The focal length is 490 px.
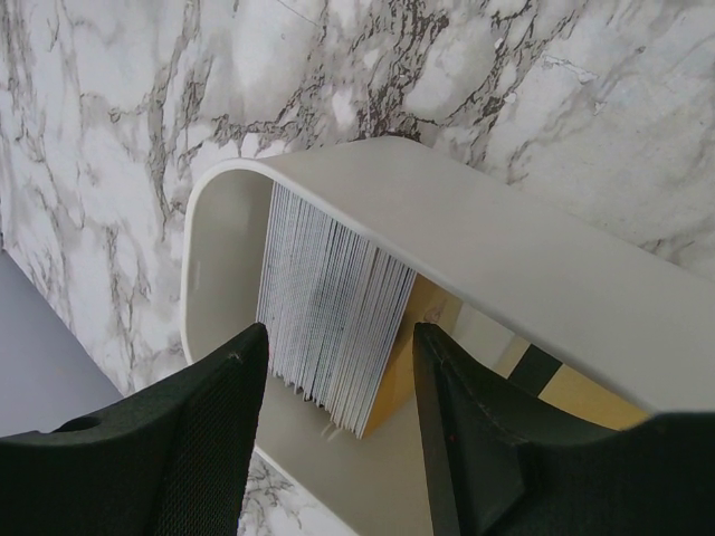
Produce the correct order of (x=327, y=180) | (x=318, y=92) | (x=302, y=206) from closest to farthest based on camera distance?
1. (x=327, y=180)
2. (x=302, y=206)
3. (x=318, y=92)

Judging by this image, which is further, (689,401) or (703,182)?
(703,182)

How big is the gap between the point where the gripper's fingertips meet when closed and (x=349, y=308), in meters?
0.008

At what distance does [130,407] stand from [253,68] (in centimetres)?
17.8

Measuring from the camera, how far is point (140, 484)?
0.202ft

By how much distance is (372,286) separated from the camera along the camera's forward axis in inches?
5.55

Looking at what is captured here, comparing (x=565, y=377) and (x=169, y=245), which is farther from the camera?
(x=169, y=245)

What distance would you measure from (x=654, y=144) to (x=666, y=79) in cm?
1.8

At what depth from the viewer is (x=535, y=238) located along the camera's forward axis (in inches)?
5.04

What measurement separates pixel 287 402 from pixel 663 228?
139 mm

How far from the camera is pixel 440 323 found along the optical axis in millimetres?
181

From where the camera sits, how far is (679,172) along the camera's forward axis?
138 millimetres

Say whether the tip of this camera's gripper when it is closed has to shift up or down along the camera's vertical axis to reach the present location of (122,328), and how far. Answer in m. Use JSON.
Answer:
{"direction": "down", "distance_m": 0.028}

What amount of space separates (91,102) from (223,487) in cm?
29.5

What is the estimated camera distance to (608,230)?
0.506ft

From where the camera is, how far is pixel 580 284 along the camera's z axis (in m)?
0.11

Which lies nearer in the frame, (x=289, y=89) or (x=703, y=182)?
(x=703, y=182)

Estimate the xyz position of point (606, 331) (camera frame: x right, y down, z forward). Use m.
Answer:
(0.050, 0.013, 0.096)

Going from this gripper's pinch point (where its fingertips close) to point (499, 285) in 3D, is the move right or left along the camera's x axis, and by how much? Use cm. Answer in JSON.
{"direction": "right", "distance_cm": 3.5}

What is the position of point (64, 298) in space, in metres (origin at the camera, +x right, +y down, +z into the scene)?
(-0.267, 0.028, 0.441)

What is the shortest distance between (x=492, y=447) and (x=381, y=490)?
111mm

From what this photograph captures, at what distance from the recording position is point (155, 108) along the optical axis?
272 mm

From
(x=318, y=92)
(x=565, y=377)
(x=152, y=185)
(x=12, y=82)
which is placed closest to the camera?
(x=565, y=377)

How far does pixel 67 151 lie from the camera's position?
1.141ft

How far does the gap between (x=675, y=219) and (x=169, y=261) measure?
277mm

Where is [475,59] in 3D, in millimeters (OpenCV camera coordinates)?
(40, -70, 162)

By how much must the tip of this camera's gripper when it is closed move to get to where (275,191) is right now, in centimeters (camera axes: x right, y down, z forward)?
(-2.0, -4.4, 0.2)
